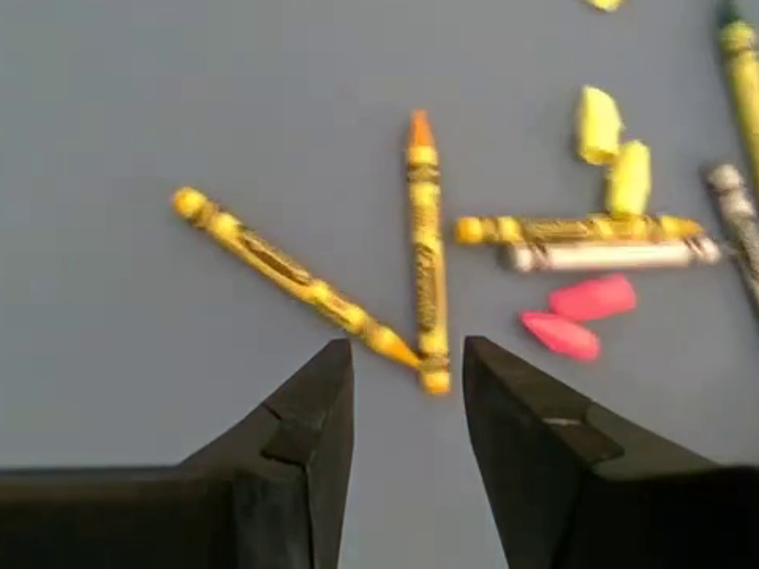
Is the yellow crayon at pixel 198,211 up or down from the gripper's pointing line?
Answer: up
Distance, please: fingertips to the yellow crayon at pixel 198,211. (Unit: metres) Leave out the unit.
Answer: 0.082
